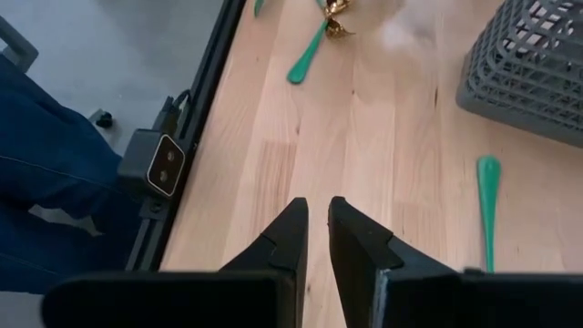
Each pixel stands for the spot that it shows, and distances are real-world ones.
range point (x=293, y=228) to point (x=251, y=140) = 23 cm
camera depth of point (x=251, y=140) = 30 cm
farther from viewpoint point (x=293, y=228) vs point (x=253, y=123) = point (x=253, y=123)
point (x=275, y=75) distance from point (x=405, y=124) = 15 cm
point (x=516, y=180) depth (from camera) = 28 cm
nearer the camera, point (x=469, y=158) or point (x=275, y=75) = point (x=469, y=158)
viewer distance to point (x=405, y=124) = 30 cm
